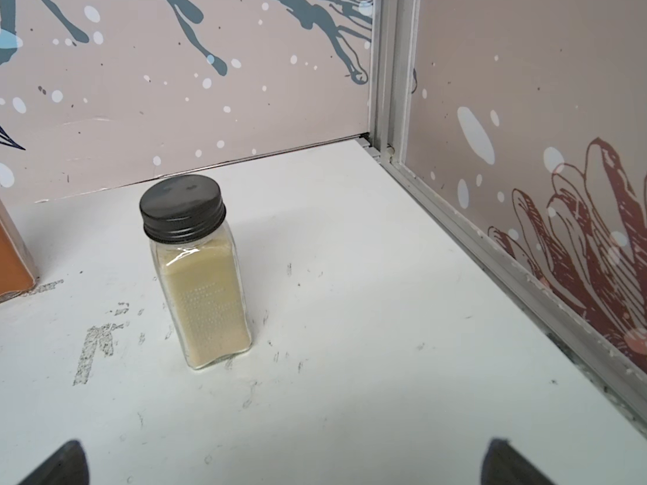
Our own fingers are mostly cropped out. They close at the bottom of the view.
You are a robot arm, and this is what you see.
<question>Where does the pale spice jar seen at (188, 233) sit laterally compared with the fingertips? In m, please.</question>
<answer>0.049 to the left</answer>
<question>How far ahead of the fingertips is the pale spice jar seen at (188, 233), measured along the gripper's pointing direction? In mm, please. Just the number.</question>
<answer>112</answer>
